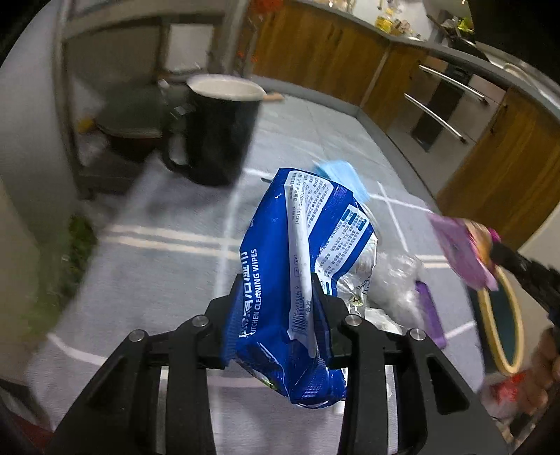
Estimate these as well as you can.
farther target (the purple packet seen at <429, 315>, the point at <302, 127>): point at <302, 127>
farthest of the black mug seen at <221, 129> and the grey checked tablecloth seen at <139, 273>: black mug
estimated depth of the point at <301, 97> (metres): 1.385
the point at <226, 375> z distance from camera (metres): 0.127
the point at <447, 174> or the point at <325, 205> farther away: point at <447, 174>
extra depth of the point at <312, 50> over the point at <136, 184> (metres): 0.885
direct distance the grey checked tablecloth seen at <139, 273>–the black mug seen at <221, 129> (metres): 0.152
